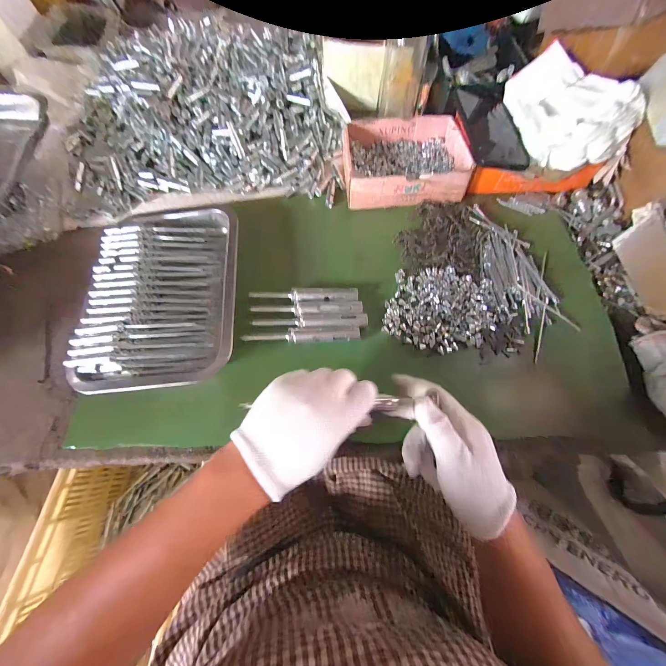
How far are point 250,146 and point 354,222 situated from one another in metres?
0.220

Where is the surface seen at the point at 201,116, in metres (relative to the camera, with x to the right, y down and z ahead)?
(-0.219, -0.359, 0.466)

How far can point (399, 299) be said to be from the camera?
0.372 m

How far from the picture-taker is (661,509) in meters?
0.368

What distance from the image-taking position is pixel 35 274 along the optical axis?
15.92 inches

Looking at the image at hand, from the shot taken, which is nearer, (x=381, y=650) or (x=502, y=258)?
(x=381, y=650)

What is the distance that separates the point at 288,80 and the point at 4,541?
104.9 cm

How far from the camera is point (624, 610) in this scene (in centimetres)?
32.7

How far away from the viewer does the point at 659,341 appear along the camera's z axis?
31.2 cm

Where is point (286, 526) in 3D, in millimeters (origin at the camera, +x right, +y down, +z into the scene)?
(-66, 273, 395)

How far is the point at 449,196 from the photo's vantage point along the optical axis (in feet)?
1.349

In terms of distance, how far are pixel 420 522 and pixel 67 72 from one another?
40.36 inches

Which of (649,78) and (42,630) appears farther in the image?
(649,78)

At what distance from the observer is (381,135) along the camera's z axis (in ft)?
1.491

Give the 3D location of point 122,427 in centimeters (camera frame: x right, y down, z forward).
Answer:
(-24.2, 10.8, 32.1)

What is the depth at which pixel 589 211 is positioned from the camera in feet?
1.347

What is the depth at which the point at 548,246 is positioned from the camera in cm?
39.5

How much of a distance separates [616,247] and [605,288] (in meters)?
0.064

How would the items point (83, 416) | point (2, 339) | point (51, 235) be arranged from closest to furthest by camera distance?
point (83, 416), point (2, 339), point (51, 235)

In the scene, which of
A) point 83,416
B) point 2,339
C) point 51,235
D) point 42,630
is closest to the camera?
point 42,630

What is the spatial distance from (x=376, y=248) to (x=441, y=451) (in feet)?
0.940

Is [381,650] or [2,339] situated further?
[2,339]

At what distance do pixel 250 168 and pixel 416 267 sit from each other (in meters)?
0.316
